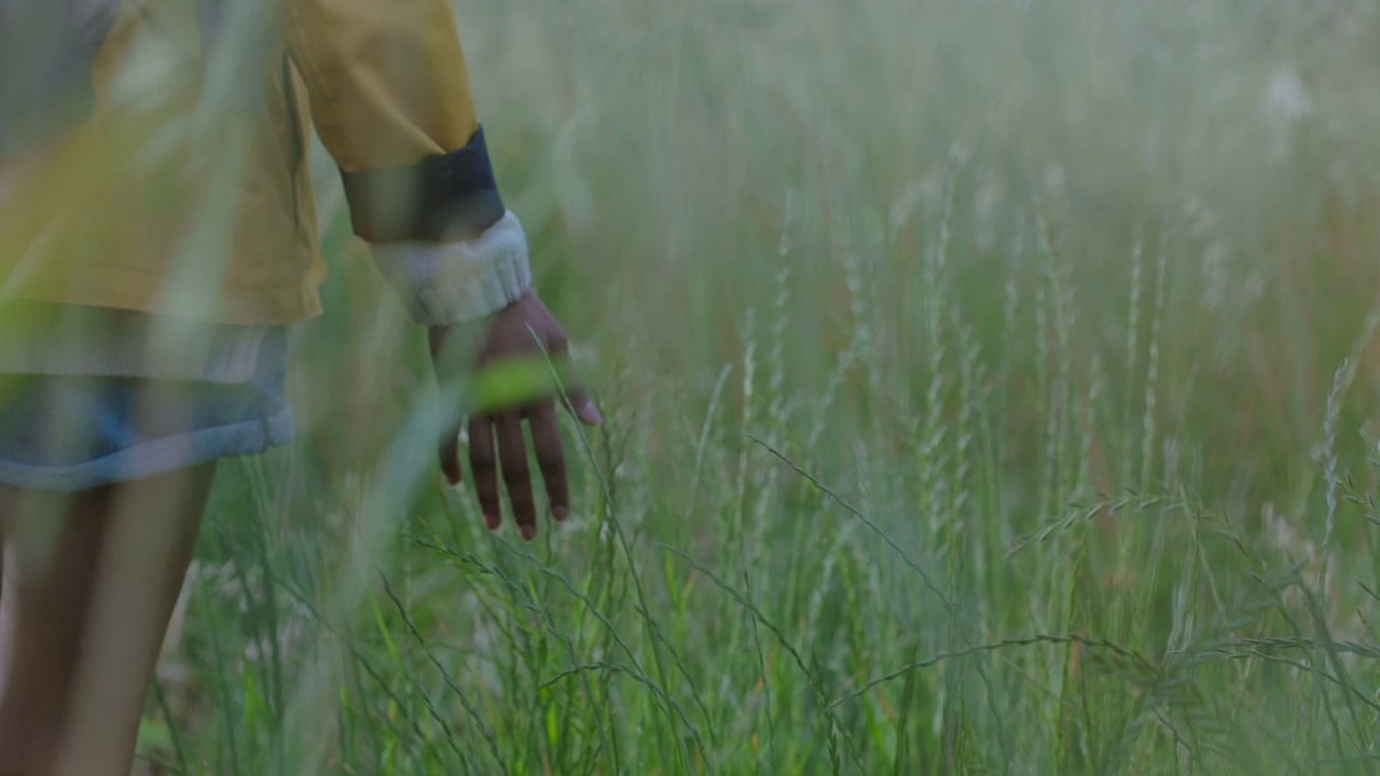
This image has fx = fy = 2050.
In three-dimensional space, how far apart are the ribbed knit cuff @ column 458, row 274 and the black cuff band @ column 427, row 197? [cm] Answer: Roughly 5 centimetres.
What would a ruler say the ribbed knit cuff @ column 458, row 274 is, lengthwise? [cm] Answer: Roughly 9 centimetres.
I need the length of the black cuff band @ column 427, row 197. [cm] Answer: Roughly 10 centimetres.
